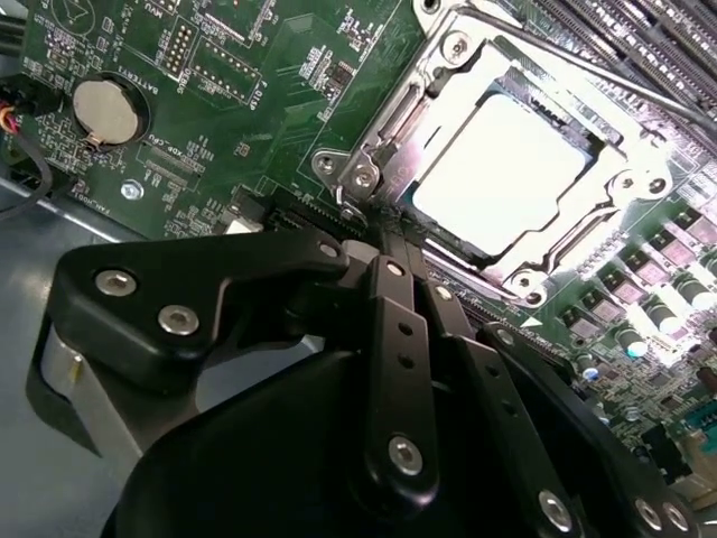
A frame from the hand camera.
1. Distance to the spot at <43, 83> exceeds distance to the spot at <304, 443> by how much (mm)? Roughly is fine. Just the number.
72
2. Distance to the spot at <185, 118> exceeds distance to the spot at <78, 325> by how much (mm)? Roughly is fine. Just the number.
74
3. Distance to the spot at <148, 133> exceeds distance to the spot at <82, 383> by how much (mm)? Roughly is fine. Just the number.
76
